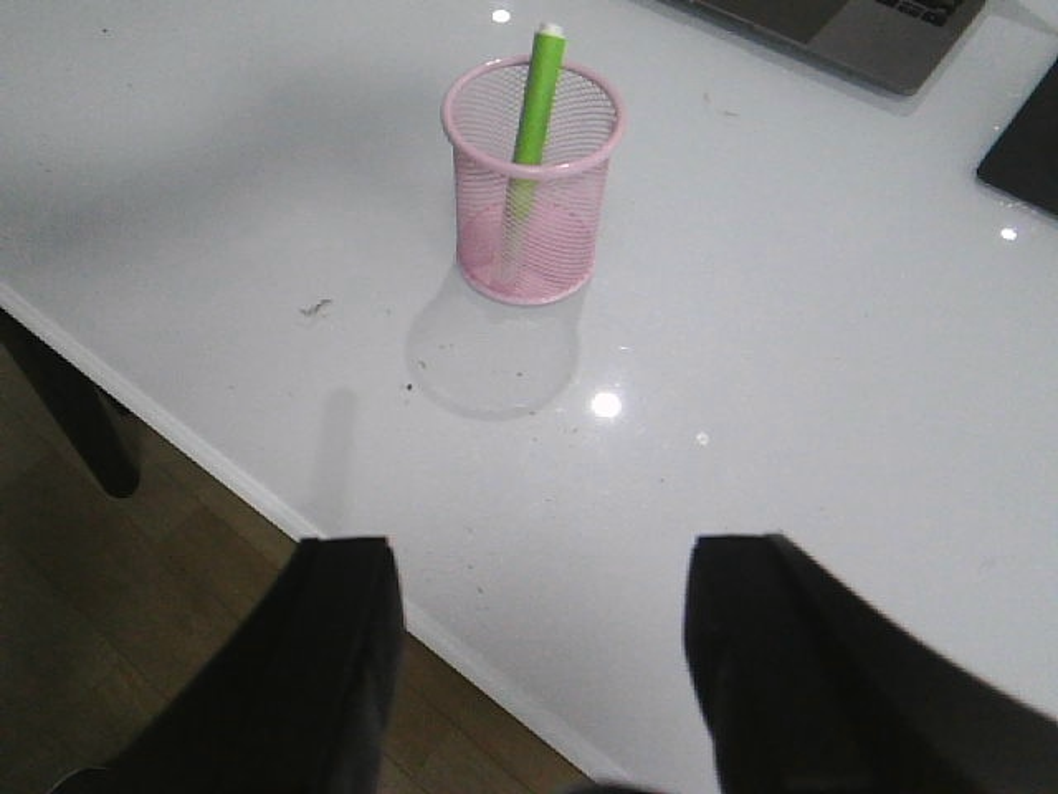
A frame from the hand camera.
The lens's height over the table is 0.351 meters.
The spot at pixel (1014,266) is 0.000 meters above the table.
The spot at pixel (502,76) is 0.093 meters above the table.
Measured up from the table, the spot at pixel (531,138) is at 0.076 meters.
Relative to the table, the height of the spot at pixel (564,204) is 0.074 meters.
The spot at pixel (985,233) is 0.000 meters above the table.
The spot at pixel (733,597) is 0.255 meters above the table.
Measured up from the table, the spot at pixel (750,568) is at 0.252 meters.
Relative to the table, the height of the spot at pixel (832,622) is 0.264 meters.
